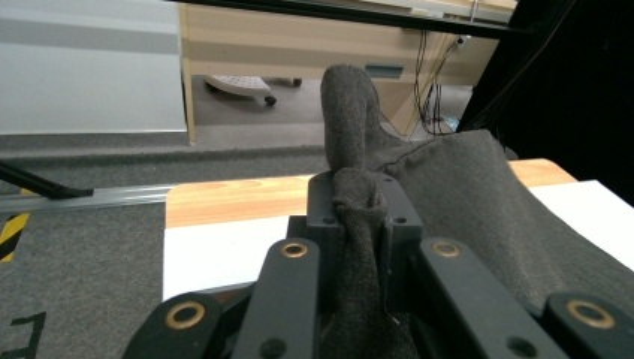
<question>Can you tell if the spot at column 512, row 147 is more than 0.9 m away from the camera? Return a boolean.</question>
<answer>True</answer>
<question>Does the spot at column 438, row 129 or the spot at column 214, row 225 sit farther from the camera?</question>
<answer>The spot at column 438, row 129</answer>
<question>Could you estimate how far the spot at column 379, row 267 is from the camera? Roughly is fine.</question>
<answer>0.08 m</answer>
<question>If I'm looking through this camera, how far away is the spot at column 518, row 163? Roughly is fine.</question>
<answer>0.68 m</answer>
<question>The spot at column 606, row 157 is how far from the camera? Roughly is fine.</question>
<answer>1.26 m</answer>
